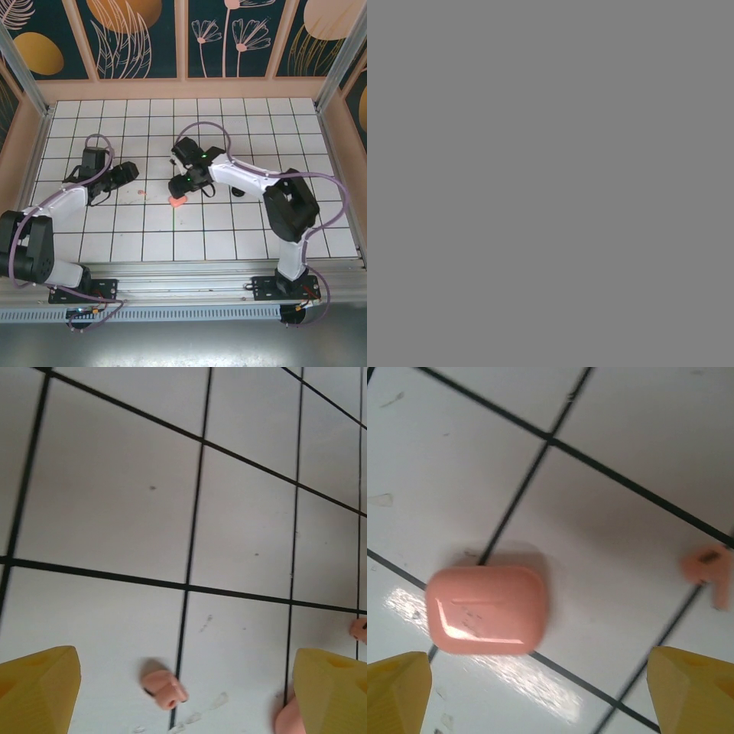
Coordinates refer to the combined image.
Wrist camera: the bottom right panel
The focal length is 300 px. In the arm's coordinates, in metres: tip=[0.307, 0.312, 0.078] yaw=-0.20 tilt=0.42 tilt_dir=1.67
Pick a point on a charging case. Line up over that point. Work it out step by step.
Charging case: at (487, 609)
Spot straight below the gripper: (550, 616)
Error right in the picture ≈ -0.029 m
Error up in the picture ≈ 0.005 m
Picture right, in the arm's axes = (cos(yaw), sin(yaw)) = (cos(-0.20), sin(-0.20)) = (0.980, -0.199)
Picture up, in the arm's axes = (-sin(yaw), cos(yaw)) = (0.199, 0.980)
Move = error right × picture right + error up × picture up = -0.029 × (0.980, -0.199) + 0.005 × (0.199, 0.980) = (-0.027, 0.011) m
Goal = tip + move = (0.307, 0.312) + (-0.027, 0.011) = (0.280, 0.323) m
Distance to move = √((-0.027)² + 0.011²) = 0.029 m
Already lined up (within 0.02 m)? 0.029 ≥ 0.02, so no
